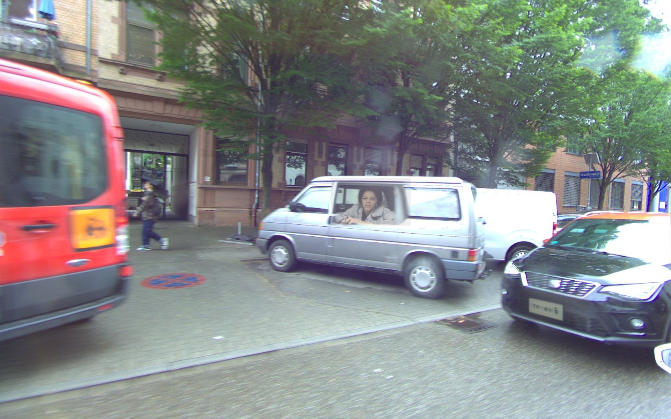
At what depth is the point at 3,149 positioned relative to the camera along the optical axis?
262 cm

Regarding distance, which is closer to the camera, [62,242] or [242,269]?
[62,242]

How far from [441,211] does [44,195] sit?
197 inches

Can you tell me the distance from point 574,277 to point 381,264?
114 inches

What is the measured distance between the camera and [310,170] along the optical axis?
14.9 metres

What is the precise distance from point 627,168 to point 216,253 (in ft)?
97.2

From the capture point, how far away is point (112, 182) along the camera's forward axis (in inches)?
132

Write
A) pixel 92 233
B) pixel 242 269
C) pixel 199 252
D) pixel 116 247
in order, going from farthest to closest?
pixel 199 252 → pixel 242 269 → pixel 116 247 → pixel 92 233

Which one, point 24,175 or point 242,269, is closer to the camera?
point 24,175

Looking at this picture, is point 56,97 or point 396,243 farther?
point 396,243

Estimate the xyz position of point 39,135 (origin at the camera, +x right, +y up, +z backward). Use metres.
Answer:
(-2.53, 0.62, -2.91)

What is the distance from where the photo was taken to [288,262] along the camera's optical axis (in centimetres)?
691

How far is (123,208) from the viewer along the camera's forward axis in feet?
11.4

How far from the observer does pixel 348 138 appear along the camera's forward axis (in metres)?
15.8

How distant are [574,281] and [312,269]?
15.4 ft

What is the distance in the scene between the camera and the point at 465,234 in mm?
5386

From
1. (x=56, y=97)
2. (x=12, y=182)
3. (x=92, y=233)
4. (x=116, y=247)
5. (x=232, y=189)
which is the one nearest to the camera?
(x=12, y=182)

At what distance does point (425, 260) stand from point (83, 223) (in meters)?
4.66

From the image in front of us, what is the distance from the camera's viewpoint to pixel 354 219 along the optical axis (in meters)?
6.24

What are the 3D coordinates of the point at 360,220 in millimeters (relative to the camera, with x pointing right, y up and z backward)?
(408, -139, -6142)

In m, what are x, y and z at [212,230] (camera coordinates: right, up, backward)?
(-4.19, -0.60, -11.45)

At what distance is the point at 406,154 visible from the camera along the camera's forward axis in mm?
17688

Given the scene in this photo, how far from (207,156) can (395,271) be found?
953cm
